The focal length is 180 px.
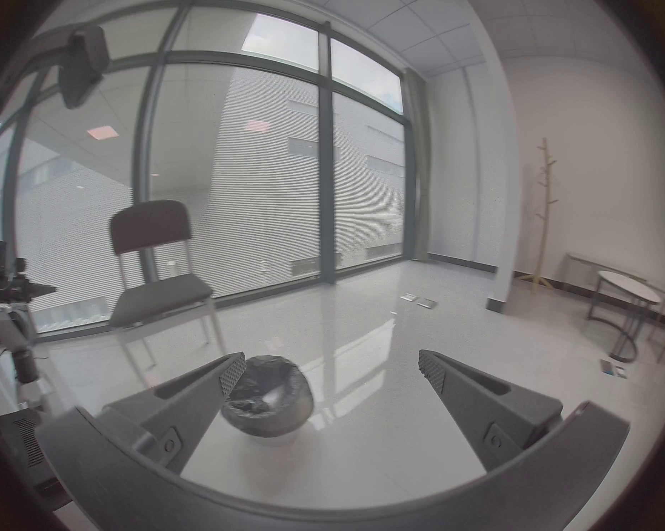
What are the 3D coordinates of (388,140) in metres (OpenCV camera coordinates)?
(0.759, -1.669, 2.123)

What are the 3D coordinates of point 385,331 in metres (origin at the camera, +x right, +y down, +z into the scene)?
(0.323, 0.395, 1.059)

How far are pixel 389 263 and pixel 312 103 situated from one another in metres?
2.100

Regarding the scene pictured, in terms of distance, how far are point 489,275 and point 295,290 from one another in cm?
236.4

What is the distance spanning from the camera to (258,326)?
1099 mm

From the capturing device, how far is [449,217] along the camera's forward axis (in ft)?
7.739

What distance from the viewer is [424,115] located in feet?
6.787

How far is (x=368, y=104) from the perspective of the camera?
177.2 centimetres

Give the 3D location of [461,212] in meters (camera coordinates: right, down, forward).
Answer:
(1.799, -0.729, 2.214)

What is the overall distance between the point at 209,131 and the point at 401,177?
7.833 feet

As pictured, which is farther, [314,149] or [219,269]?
[314,149]

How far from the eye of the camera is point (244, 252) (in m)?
1.399

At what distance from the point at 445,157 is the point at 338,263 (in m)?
2.186

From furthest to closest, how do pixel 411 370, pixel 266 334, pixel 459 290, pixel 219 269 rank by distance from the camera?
pixel 459 290, pixel 219 269, pixel 266 334, pixel 411 370

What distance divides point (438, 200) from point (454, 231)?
0.515 meters

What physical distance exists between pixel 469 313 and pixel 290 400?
1.363m

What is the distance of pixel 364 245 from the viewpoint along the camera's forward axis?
2201 millimetres

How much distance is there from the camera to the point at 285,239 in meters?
1.598

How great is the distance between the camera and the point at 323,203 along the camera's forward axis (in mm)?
1670

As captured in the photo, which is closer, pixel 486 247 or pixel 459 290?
pixel 459 290

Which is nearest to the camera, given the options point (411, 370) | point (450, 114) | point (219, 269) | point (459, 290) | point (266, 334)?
point (411, 370)

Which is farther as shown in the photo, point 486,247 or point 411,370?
point 486,247

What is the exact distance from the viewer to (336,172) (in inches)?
68.82
